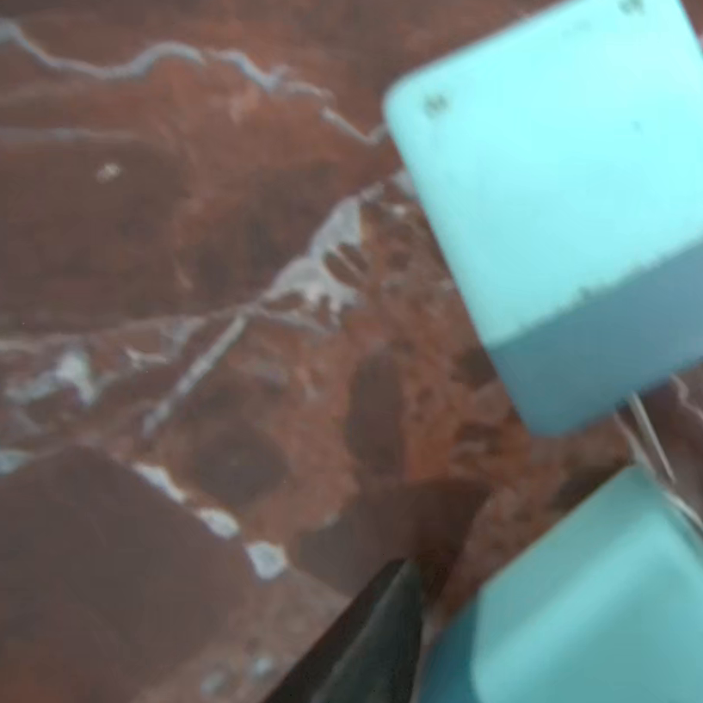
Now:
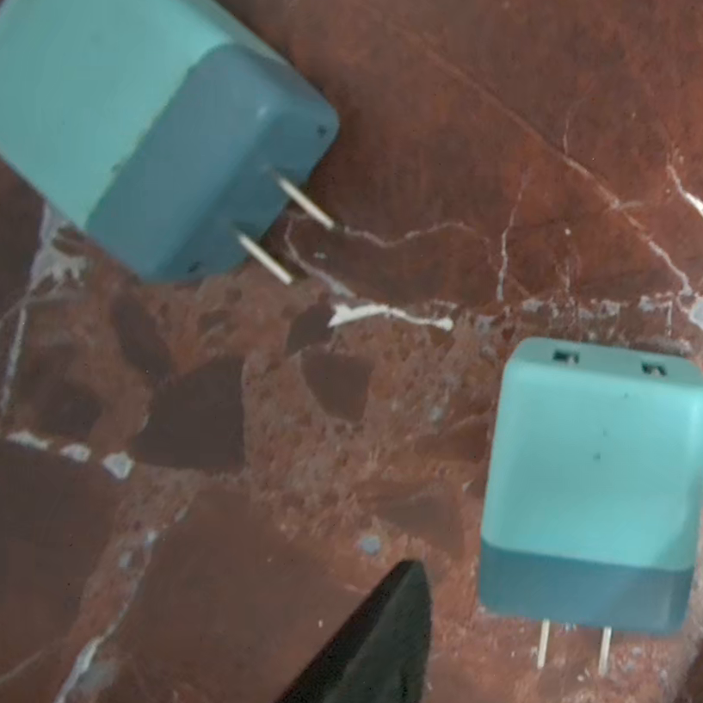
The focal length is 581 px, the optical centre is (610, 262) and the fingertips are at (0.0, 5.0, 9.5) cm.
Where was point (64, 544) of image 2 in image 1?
[138, 633]
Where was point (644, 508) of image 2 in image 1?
out of view
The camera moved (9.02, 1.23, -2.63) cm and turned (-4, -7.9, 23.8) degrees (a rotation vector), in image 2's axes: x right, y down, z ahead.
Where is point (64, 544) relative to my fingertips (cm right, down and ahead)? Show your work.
Match in image 1: (138, 633)
Lens distortion: small
Corrected for the turn = (138, 633) rotated by (4, 7.9, -23.8) degrees = (427, 677)
Disparity in x = 427 - 64 = 363 px
Pixels from centre = 427 - 610 = -183 px
Depth = (focal length * move right - pixels from centre * move ahead) / disparity = (581 * 9.02 - (-183) * (-2.63)) / 363 = (5240.62 - 481.29) / 363 = 4759.33 / 363 = 13.1 cm
Right of the camera: about -12.4 cm
Down from the camera: about 6.0 cm
Offset = (right, down, depth) - fingertips = (-12.4, 6.0, 13.1) - (0.0, 5.0, 9.5) = (-12.4, 1.0, 3.6) cm
If I closed now, would that point be between the fingertips? no
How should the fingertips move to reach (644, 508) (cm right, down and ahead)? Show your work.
Match in image 1: out of view, so can't triangulate
Depth: about 10.5 cm
Right of the camera: about 0.6 cm
Down from the camera: about 4.2 cm
Offset = (right, down, depth) - fingertips = (0.6, 4.2, 10.5) - (0.0, 5.0, 9.5) = (0.6, -0.8, 1.0) cm
If I closed now, would that point be between the fingertips? maybe
